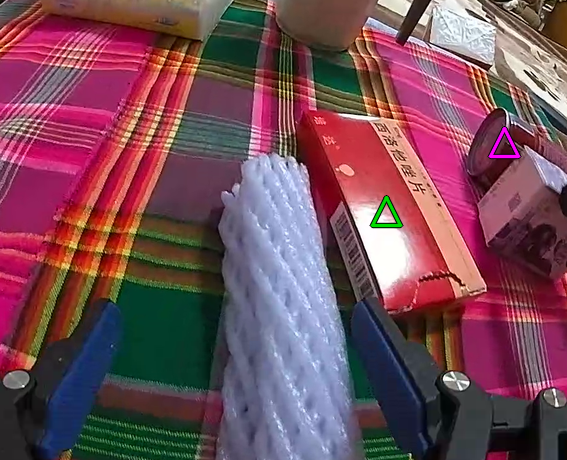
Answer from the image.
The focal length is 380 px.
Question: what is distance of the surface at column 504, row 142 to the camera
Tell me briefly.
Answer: The surface at column 504, row 142 lies at roughly 196 millimeters from the camera.

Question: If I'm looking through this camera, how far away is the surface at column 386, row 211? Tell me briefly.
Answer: The distance from the camera to the surface at column 386, row 211 is 158 millimeters.

